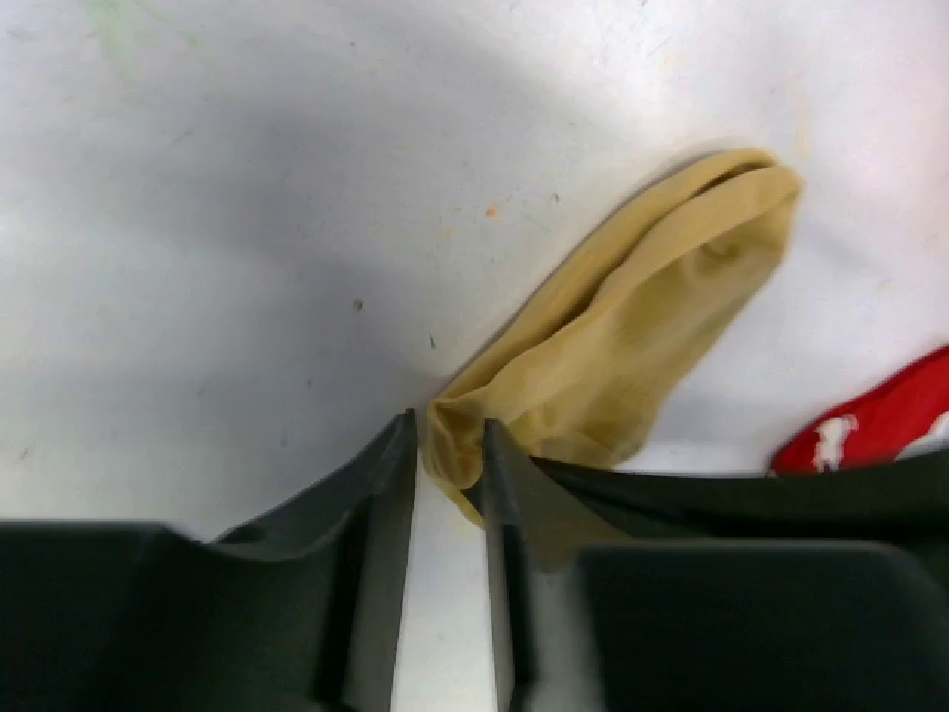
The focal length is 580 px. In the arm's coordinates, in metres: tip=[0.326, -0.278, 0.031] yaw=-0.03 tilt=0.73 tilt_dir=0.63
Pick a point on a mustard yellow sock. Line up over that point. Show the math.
Mustard yellow sock: pixel (582, 374)
Spot straight below the gripper: (408, 394)
Error right in the picture ~ 0.052 m
Error up in the picture ~ 0.000 m
Picture right, in the arm's axes = (cos(yaw), sin(yaw)) = (cos(-0.03), sin(-0.03)) = (1.000, -0.030)
Picture up, in the arm's axes = (-sin(yaw), cos(yaw)) = (0.030, 1.000)
Move = error right * picture right + error up * picture up = 0.052 * (1.000, -0.030) + 0.000 * (0.030, 1.000) = (0.052, -0.002) m
Target = tip + move = (0.326, -0.278) + (0.052, -0.002) = (0.378, -0.280) m
Distance to move = sqrt(0.052**2 + (-0.002)**2) = 0.052 m
Lined up before the move (within 0.02 m)? 0.052 >= 0.02, so no
